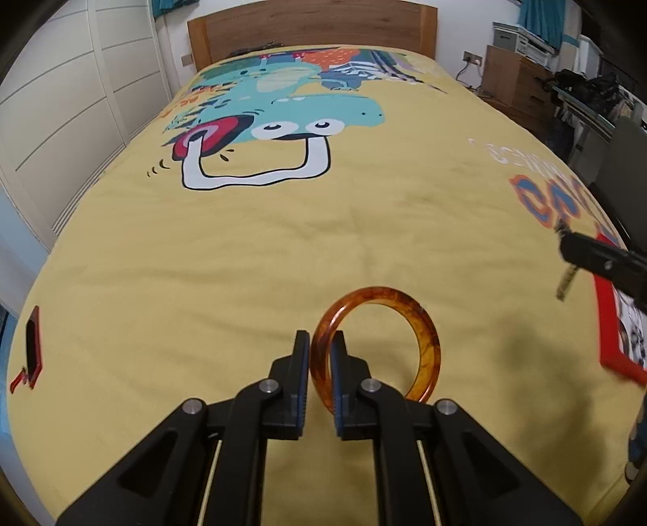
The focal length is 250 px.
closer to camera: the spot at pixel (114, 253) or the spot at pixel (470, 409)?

spot at pixel (470, 409)

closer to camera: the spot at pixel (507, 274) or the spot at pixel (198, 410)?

spot at pixel (198, 410)

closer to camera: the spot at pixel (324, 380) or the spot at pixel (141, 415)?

spot at pixel (324, 380)

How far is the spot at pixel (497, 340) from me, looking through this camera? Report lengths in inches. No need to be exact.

7

